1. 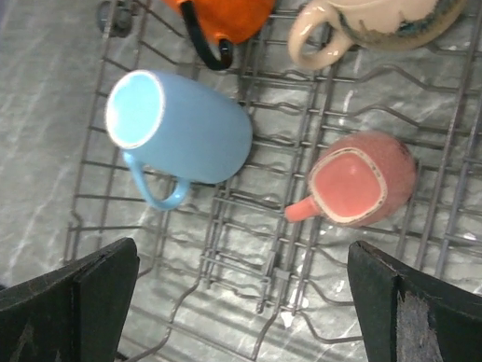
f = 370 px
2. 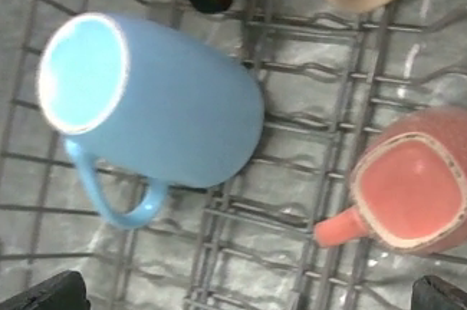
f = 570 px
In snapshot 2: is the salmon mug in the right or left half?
right

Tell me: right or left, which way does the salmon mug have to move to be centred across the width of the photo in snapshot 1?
left

